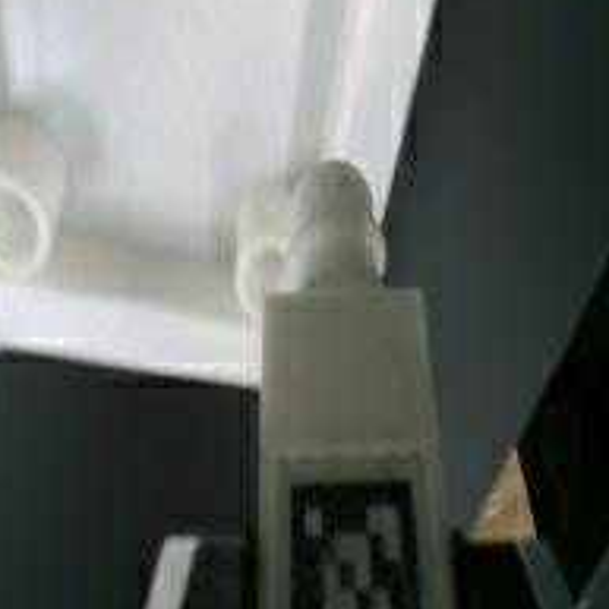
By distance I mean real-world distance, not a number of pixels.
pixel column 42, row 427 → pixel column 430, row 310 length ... 9.5 inches.
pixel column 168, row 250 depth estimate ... 10.1 inches.
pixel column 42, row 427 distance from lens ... 12.4 inches.
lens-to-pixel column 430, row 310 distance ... 11.4 inches.
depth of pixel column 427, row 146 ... 9.6 inches.
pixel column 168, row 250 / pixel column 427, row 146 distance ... 5.3 inches.
